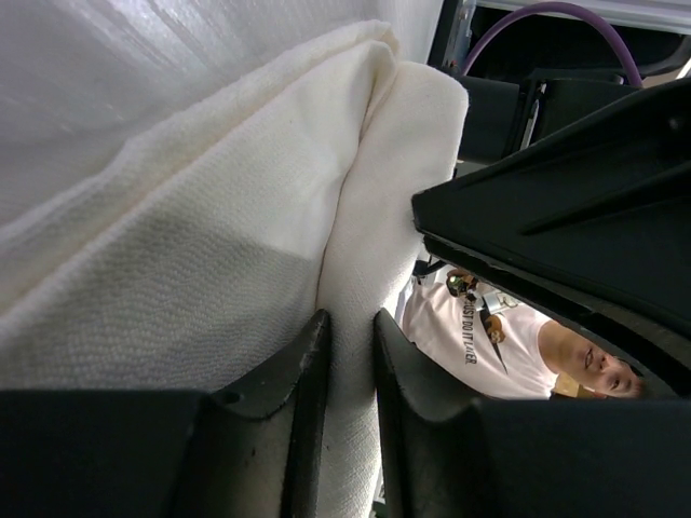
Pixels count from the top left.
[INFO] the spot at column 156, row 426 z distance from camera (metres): 0.033
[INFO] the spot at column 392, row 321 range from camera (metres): 0.125
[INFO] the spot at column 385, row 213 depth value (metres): 0.154
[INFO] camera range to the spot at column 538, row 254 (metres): 0.114
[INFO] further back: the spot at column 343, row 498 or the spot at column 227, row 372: spot at column 343, row 498
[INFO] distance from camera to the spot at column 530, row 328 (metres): 1.172
